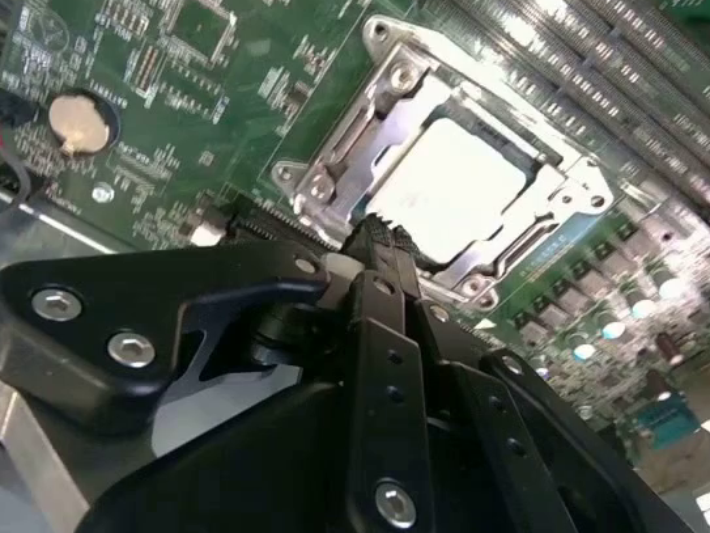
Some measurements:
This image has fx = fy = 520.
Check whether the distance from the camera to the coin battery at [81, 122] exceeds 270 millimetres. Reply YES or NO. NO
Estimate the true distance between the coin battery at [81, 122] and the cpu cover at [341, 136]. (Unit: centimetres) Just about 8.6 centimetres.
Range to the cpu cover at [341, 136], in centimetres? Looks like 16.8 centimetres.
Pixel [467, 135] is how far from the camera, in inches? About 6.5 inches.
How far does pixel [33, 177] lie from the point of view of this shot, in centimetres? Approximately 18.7 centimetres.
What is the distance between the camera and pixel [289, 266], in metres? Around 0.108 metres.
